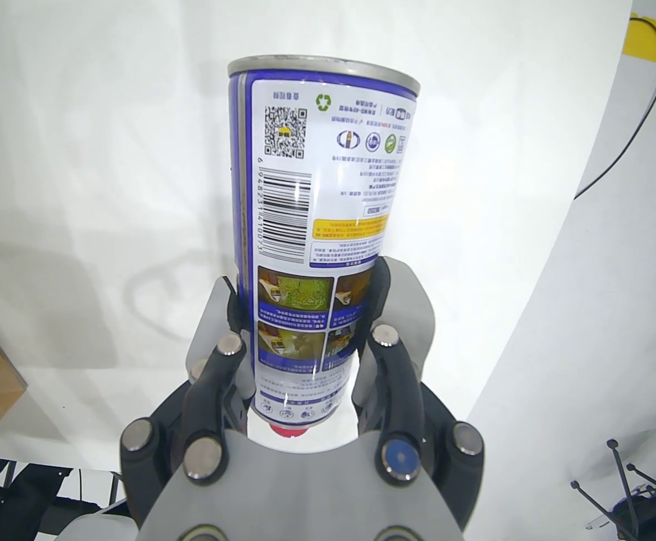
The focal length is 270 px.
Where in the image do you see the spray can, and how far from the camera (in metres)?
(320, 193), 0.075 metres

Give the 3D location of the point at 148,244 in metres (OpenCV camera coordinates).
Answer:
(-0.107, -0.014, 0.153)

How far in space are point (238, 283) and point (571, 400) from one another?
177.6 cm

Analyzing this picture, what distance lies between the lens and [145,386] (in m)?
0.219

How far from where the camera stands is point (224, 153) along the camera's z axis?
0.130m

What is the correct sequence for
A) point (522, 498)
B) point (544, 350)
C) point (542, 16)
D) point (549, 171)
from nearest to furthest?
point (542, 16) → point (549, 171) → point (544, 350) → point (522, 498)

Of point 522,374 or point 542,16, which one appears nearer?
point 542,16

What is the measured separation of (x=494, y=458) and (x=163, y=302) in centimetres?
188.5

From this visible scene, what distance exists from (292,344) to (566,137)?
0.175 metres

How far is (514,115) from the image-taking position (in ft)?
0.425

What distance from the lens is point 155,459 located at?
0.062m

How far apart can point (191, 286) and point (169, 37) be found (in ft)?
0.432

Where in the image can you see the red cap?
(289, 432)

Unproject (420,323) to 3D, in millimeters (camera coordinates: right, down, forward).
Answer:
(31, 19, 93)

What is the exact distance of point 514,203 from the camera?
0.503 feet

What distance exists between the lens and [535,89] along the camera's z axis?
124 millimetres

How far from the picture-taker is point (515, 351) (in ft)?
3.439

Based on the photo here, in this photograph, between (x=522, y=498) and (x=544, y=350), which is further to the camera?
(x=522, y=498)

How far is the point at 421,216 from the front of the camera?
154 millimetres
